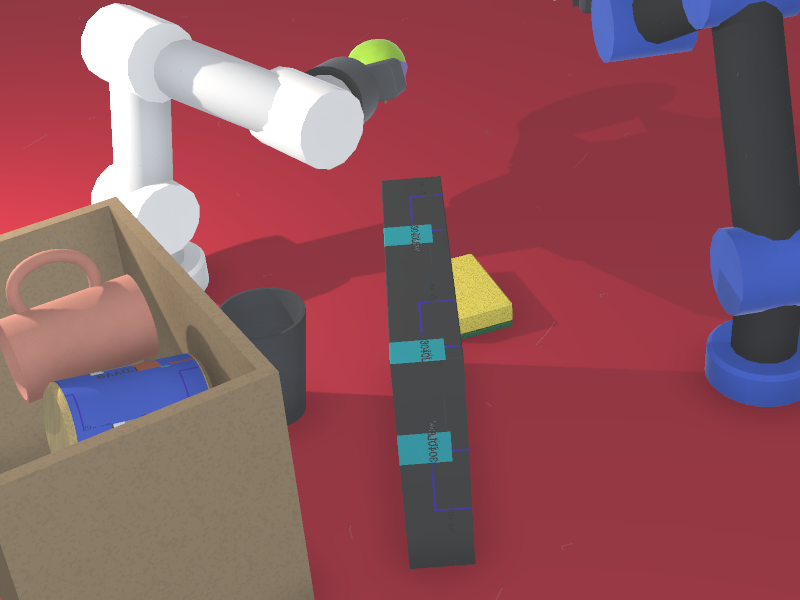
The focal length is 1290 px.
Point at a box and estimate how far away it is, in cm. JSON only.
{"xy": [427, 375], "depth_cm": 89.1}
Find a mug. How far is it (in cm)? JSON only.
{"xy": [74, 327], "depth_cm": 93.2}
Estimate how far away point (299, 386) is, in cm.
113.9
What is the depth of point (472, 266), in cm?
129.8
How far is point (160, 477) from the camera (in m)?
0.84
